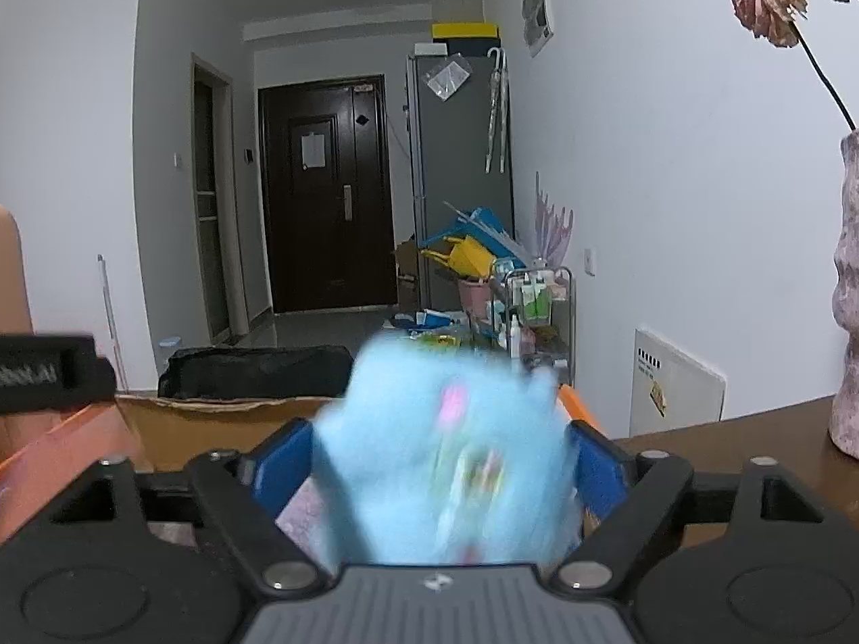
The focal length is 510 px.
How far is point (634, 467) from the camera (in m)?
0.092
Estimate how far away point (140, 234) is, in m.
2.234
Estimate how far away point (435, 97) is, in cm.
260.9
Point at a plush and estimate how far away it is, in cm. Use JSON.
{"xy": [446, 451], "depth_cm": 11.1}
